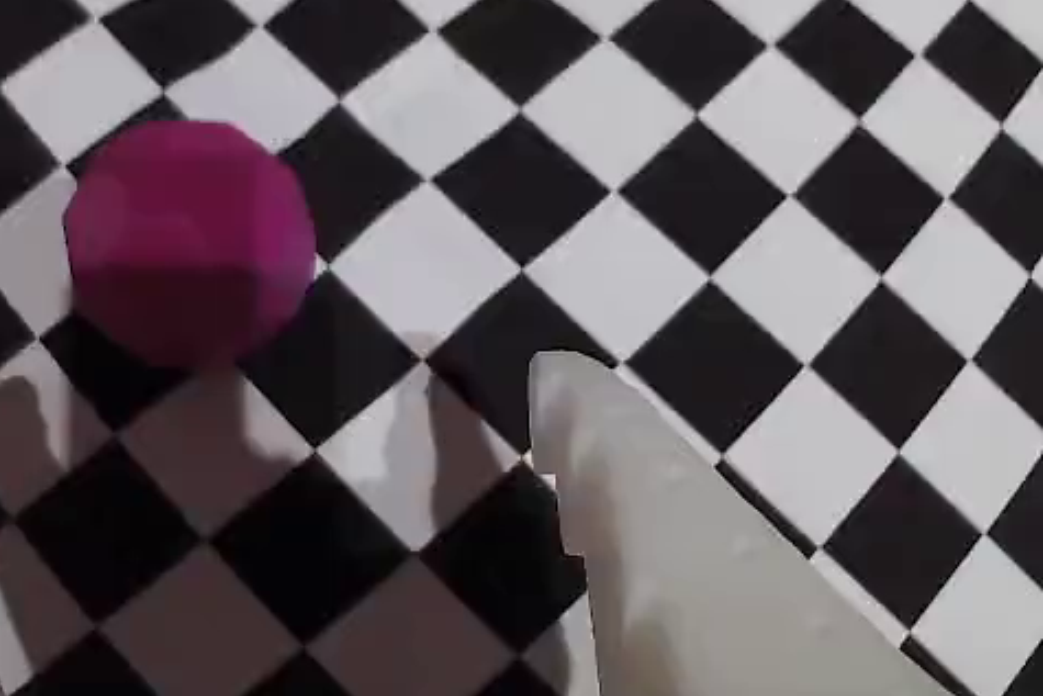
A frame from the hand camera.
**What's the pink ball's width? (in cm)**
3.2 cm.

